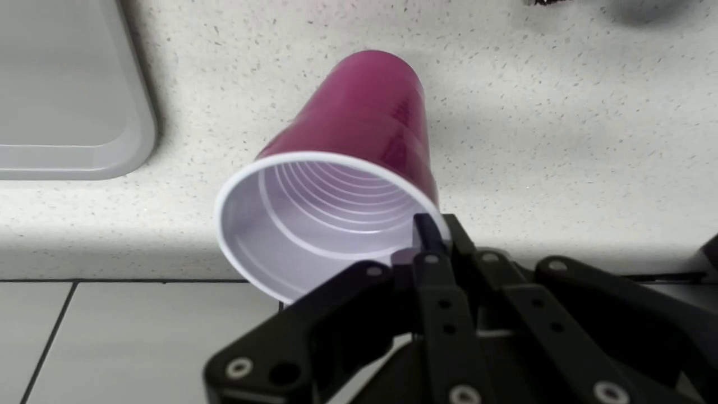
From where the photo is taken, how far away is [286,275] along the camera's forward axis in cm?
19.3

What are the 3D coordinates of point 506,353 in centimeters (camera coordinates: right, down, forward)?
(3.1, 3.4, 9.0)

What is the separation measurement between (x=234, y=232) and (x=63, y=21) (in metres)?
0.174

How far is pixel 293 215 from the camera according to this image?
205 millimetres

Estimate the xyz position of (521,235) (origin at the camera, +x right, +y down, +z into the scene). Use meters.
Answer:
(0.169, 0.041, 0.434)

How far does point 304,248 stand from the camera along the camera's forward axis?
0.668 feet

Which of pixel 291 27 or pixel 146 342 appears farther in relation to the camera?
pixel 146 342

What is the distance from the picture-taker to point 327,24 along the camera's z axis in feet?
0.832

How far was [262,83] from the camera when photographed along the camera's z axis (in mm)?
277

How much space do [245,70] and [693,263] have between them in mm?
573

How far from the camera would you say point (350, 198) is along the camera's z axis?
0.720 ft

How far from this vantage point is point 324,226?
0.212 m

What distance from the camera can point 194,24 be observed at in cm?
24.5

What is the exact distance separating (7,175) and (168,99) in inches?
5.14

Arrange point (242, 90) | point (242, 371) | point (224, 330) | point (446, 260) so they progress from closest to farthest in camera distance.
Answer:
point (242, 371), point (446, 260), point (242, 90), point (224, 330)

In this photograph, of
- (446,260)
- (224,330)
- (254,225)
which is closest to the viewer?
(446,260)

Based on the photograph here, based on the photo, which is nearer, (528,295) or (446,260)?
(528,295)

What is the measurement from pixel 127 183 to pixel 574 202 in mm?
404

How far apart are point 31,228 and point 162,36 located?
0.231m

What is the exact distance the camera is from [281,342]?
0.296 feet

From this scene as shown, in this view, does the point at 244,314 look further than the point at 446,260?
Yes

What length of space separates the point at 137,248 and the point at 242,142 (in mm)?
168

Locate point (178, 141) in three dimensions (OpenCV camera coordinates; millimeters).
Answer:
(-137, -41, 305)
